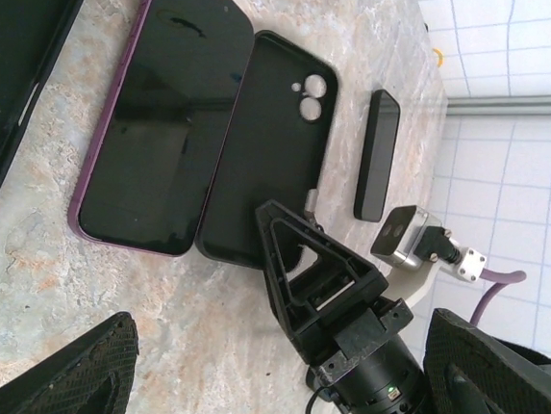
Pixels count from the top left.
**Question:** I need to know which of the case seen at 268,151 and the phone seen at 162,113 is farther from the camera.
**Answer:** case

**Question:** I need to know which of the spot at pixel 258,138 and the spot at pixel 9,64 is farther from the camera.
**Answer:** spot at pixel 258,138

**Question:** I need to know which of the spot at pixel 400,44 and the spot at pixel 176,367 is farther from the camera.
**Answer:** spot at pixel 400,44

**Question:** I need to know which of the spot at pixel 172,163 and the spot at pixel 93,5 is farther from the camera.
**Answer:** spot at pixel 172,163

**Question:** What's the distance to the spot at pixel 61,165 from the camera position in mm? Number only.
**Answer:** 157

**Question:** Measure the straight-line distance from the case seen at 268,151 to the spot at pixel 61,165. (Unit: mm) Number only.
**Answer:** 143

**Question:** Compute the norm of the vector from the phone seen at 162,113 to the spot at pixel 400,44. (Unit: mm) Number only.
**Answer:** 402

